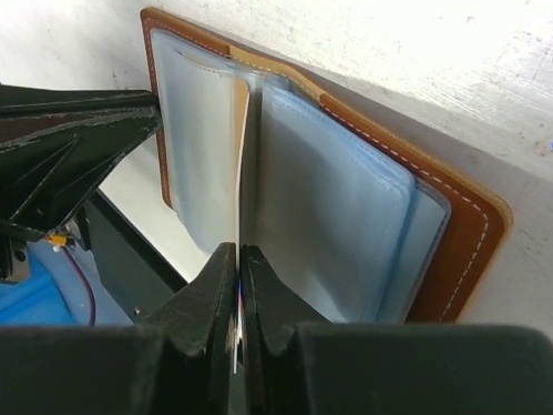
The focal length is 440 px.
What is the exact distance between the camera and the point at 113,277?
0.42 metres

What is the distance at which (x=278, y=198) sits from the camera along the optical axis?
0.535ft

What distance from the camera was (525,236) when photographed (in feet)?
0.35

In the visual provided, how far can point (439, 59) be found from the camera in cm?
10.2

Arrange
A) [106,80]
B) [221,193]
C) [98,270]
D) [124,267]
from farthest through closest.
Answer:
[98,270], [124,267], [106,80], [221,193]

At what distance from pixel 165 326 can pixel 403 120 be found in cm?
7.9

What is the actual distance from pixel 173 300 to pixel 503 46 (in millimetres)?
87

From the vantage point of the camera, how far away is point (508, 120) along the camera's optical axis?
98 mm

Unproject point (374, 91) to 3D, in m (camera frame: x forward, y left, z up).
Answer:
(0.118, -0.026, 0.031)

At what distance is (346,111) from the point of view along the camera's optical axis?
12.3 cm

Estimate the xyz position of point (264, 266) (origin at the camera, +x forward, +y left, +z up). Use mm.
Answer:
(119, 3, -16)

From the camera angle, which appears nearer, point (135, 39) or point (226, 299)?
point (226, 299)

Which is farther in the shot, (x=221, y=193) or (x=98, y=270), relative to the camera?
(x=98, y=270)

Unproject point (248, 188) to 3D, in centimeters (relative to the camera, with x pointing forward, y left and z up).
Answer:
(17.0, 1.1, 0.8)

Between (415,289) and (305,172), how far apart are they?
1.93 inches

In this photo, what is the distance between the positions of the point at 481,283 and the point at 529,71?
0.06 meters

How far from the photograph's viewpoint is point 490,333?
0.04 meters

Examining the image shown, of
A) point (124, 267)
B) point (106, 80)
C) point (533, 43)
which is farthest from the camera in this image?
point (124, 267)

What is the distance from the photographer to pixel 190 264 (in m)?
0.27

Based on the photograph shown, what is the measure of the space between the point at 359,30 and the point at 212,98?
66mm

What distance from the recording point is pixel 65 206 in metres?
0.20

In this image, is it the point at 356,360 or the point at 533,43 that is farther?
the point at 533,43

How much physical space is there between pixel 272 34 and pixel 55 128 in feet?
0.31
